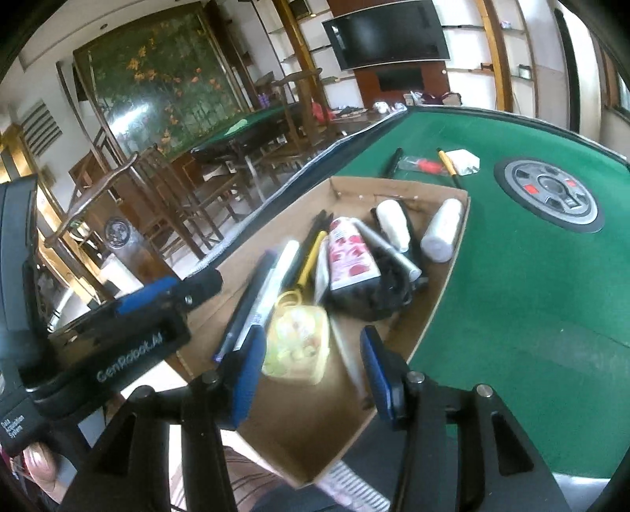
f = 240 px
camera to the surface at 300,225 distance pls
30.7cm

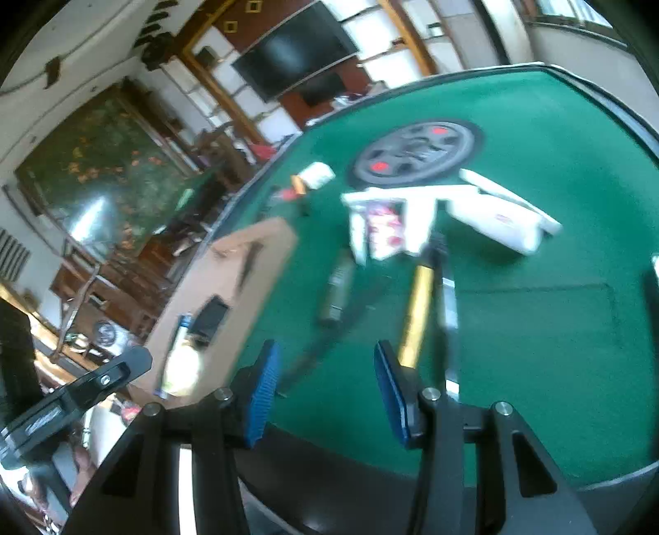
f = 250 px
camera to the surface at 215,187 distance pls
172.2cm

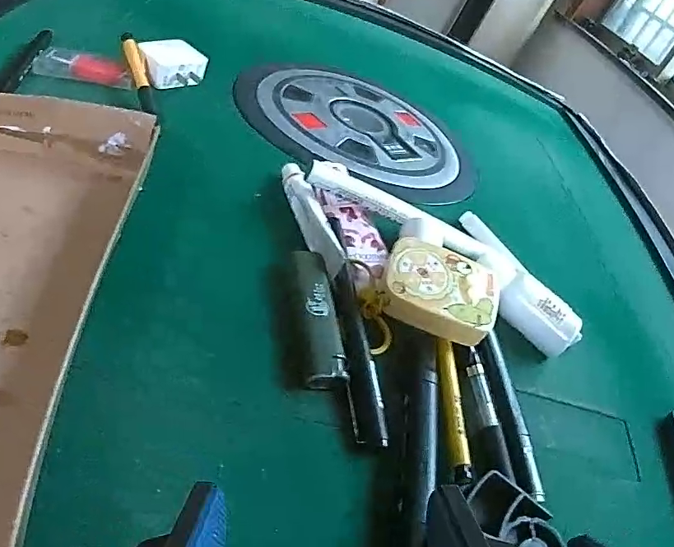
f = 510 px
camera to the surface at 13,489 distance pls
13.6cm

